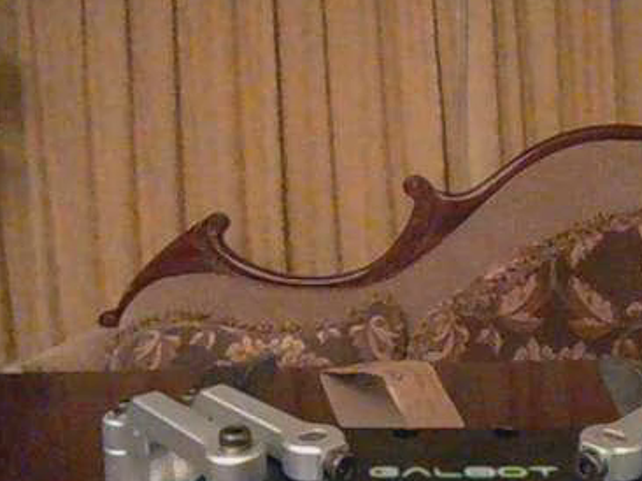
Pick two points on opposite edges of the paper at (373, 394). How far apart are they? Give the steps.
Physical span ≈ 8.7 cm
Opposite edges: (327, 394), (446, 394)
Apparent span = 446 − 327 = 119 px
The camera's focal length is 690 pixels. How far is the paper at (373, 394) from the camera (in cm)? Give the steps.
Depth = focal length × physical span / apparent span = 690 × 8.7 / 119 = 50.4 cm
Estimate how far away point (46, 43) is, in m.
2.42
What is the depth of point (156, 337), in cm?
162.0
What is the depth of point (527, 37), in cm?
230.8
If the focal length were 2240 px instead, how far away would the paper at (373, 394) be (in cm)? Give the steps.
Depth = focal length × physical span / apparent span = 2240 × 8.7 / 119 = 163.8 cm
